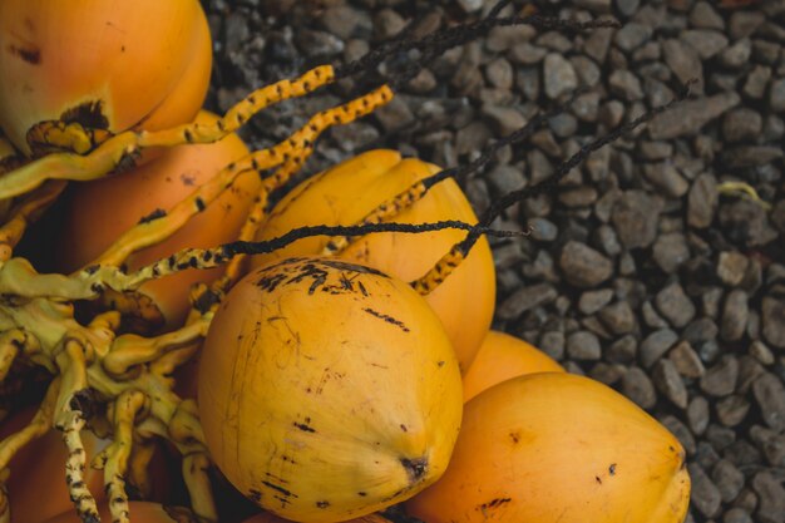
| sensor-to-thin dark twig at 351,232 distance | 93.9 cm |
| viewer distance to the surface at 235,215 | 113.0 cm |
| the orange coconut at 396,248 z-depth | 102.6 cm |
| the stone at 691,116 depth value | 135.0 cm |
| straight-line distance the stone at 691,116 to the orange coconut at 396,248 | 43.6 cm |
